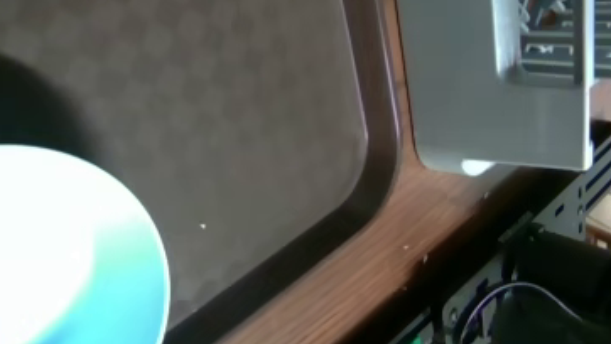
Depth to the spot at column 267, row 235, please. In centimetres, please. Approximately 28.9 centimetres
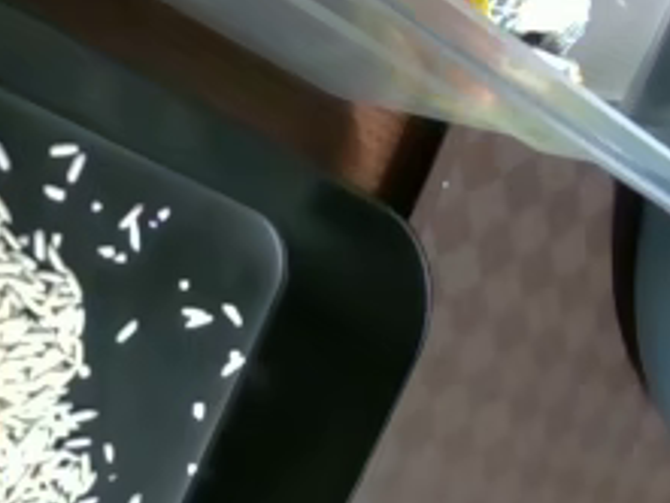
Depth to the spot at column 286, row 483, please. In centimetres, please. Approximately 22.0 centimetres
